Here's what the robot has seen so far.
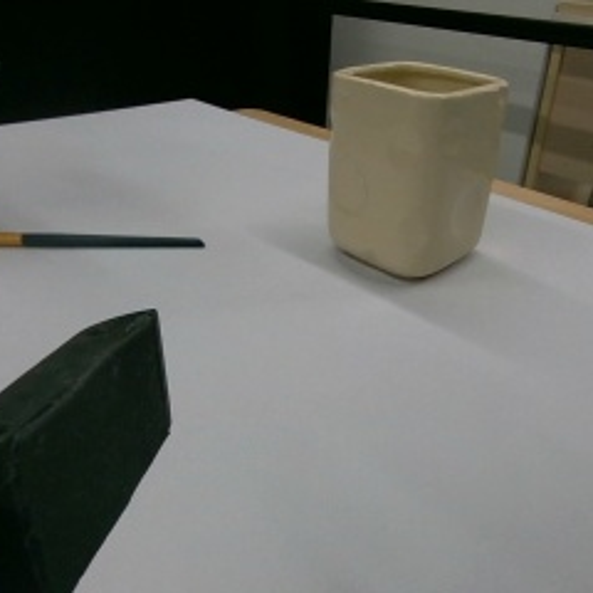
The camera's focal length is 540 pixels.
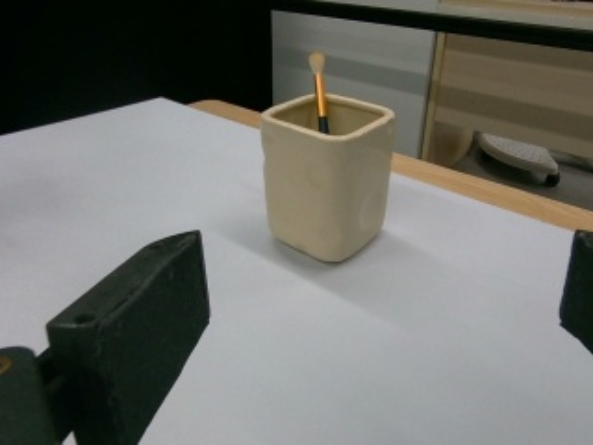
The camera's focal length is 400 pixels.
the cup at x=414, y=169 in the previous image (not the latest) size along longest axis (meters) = 0.135
